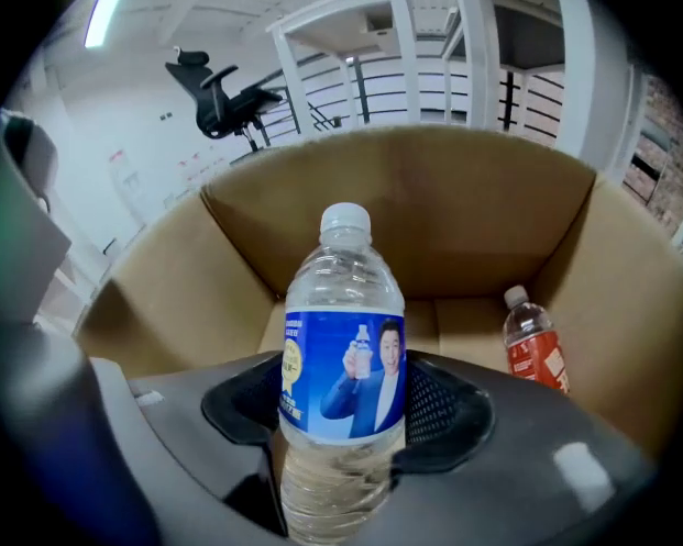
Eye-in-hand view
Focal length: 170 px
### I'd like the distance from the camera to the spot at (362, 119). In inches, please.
The camera is separated from the spot at (362, 119) by 51.9 inches.

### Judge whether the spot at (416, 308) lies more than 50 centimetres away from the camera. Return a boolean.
False

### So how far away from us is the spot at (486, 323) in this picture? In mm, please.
The range from the camera to the spot at (486, 323) is 171 millimetres.

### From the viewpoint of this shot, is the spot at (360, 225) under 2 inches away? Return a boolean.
False

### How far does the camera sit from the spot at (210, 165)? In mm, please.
Measured from the camera, the spot at (210, 165) is 2022 millimetres away.

